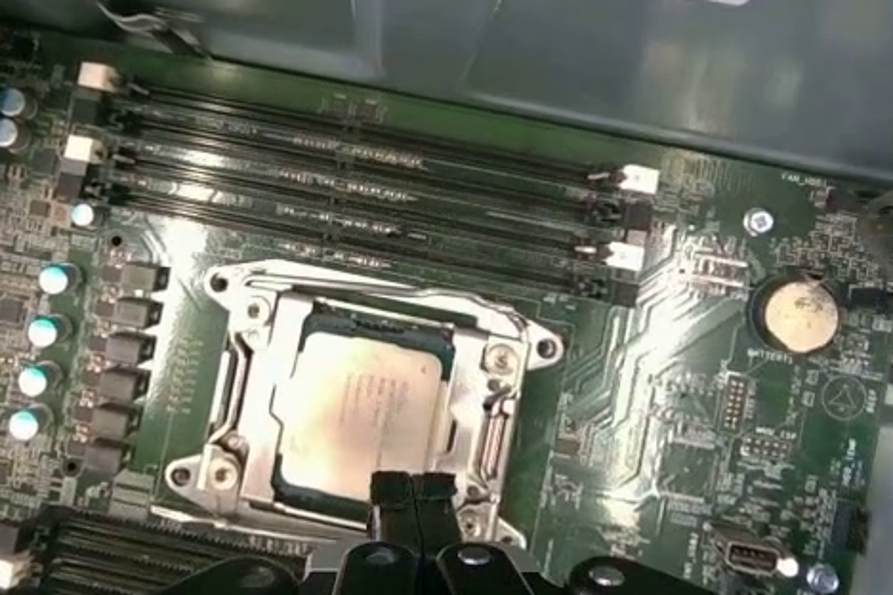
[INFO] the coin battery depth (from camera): 20.6cm.
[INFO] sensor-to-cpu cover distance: 20.7cm.
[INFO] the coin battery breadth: 2.3cm.
